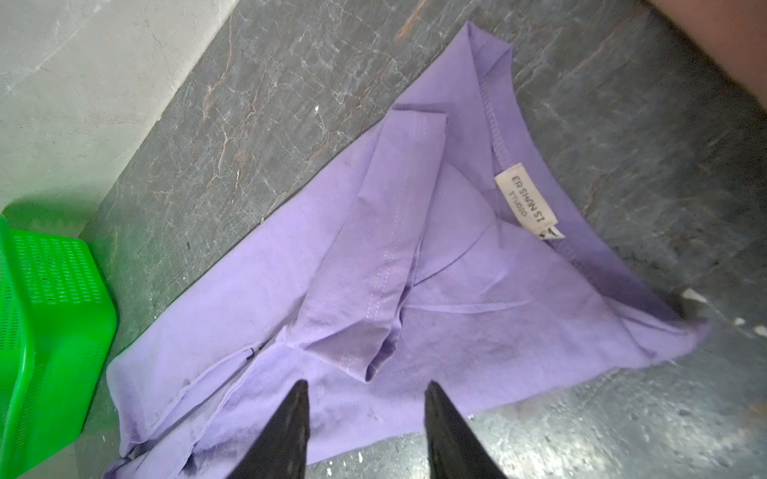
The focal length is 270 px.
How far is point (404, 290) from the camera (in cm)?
18.4
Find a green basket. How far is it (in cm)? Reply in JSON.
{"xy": [57, 308], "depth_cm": 34.9}
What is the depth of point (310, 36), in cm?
23.5
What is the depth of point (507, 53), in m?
0.16
